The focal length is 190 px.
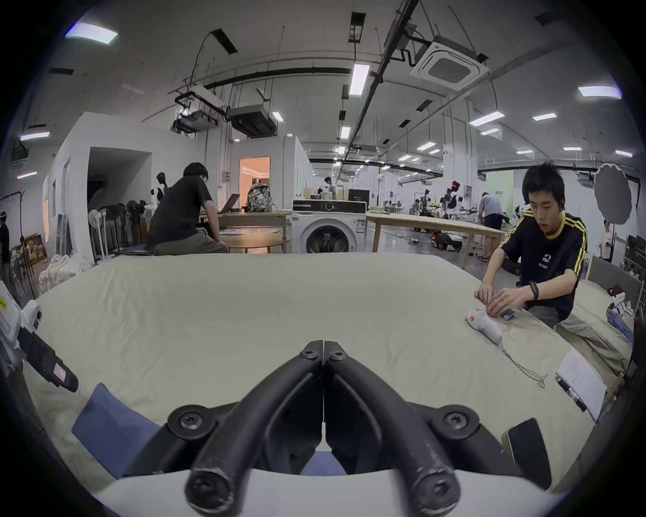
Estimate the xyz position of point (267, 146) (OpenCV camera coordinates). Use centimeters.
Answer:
(-190.4, -384.3, 565.7)

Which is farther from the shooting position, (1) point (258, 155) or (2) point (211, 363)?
(1) point (258, 155)

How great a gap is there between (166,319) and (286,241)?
1424mm

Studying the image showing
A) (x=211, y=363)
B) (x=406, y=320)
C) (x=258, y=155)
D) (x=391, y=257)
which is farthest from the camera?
(x=258, y=155)

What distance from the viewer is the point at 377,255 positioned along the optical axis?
102.4 cm

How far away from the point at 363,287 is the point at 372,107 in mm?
8659

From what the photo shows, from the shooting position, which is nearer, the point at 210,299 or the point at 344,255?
the point at 210,299

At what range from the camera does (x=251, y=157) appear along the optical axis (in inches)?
227.99

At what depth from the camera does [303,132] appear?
7208mm

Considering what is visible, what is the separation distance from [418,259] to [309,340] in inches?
32.09

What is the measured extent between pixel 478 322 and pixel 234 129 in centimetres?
781.0

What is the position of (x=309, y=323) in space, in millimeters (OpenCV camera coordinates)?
(-33, 153, 432)

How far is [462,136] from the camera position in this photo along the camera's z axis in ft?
14.69

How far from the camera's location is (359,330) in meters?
0.41

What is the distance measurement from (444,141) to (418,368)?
27.553 feet

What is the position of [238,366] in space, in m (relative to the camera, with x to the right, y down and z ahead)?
(-0.153, 0.195, 0.289)

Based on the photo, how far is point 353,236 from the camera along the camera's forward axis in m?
1.52

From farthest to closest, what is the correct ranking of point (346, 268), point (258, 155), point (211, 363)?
point (258, 155), point (346, 268), point (211, 363)

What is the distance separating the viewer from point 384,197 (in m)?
7.39

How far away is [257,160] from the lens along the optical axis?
19.835 feet

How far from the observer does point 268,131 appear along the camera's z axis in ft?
16.98

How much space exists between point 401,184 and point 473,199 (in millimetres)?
3002

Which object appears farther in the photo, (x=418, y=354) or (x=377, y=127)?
(x=377, y=127)
